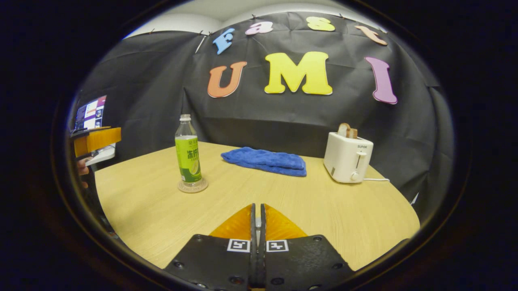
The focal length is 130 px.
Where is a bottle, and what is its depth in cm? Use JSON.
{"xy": [186, 138], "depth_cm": 27.5}
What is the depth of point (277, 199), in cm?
29.7
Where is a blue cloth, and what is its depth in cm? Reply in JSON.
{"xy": [281, 163], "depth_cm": 47.6}
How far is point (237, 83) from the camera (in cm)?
67.1
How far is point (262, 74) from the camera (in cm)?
61.0
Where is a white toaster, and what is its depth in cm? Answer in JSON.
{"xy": [348, 150], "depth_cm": 33.2}
